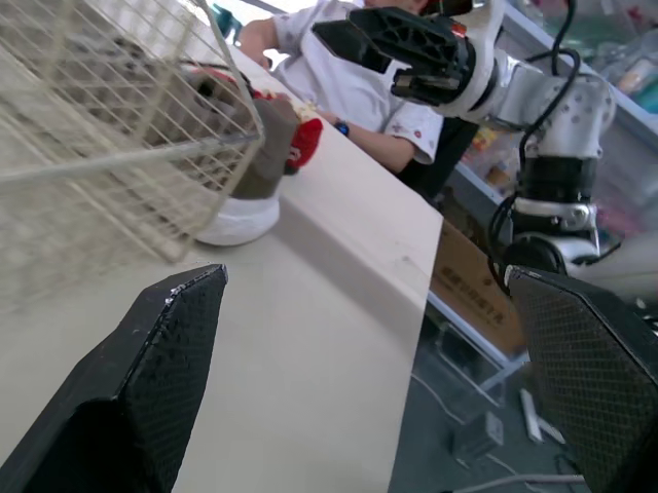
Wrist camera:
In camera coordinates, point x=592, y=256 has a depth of 32.0cm.
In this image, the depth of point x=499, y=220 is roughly 38.3cm.
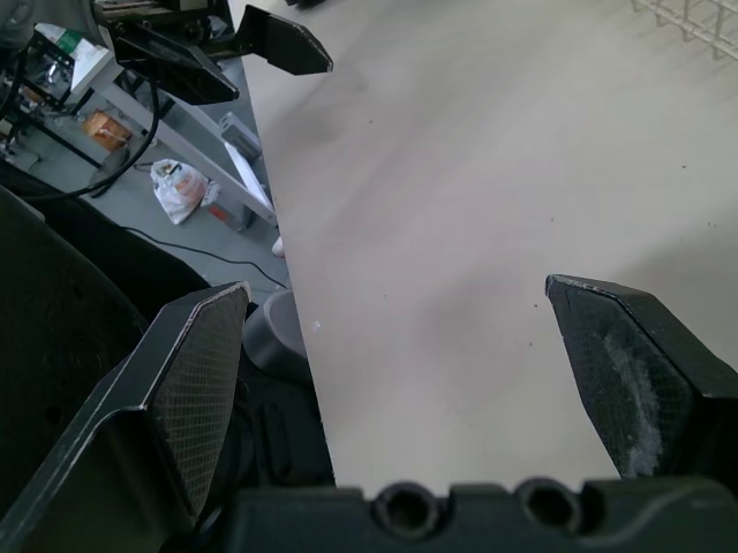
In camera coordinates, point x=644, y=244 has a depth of 14.8cm.
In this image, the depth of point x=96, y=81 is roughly 96.2cm.
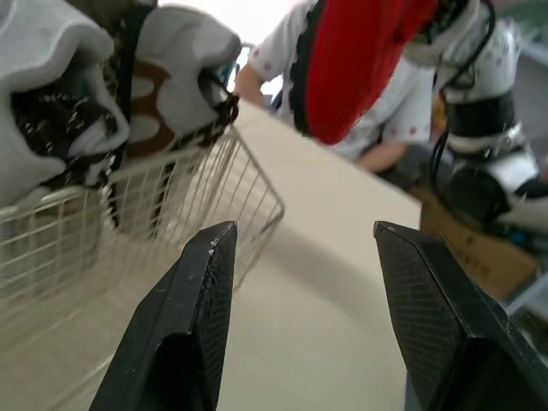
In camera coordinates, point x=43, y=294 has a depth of 19.7cm.
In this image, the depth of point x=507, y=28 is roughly 27.3cm.
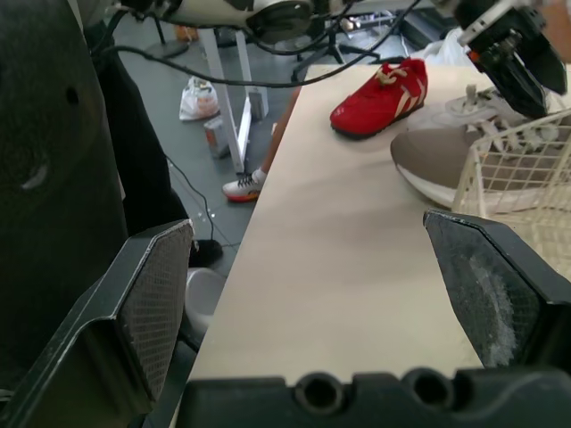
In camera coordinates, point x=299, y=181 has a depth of 42.7cm.
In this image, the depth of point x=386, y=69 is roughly 48.5cm.
